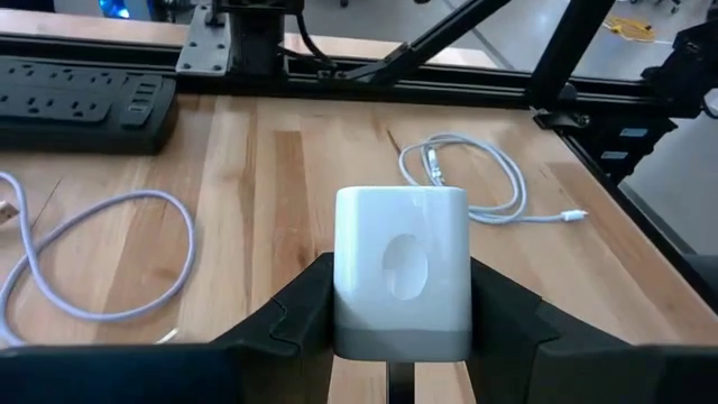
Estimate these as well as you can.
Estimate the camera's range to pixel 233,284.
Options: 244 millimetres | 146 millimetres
244 millimetres
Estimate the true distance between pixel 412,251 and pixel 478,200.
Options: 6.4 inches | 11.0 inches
11.0 inches
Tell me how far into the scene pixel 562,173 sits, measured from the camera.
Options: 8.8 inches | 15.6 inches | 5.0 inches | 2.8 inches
15.6 inches
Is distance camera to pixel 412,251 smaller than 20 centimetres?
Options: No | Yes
Yes
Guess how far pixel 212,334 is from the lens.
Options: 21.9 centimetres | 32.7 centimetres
21.9 centimetres
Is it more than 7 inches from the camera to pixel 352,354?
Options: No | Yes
No
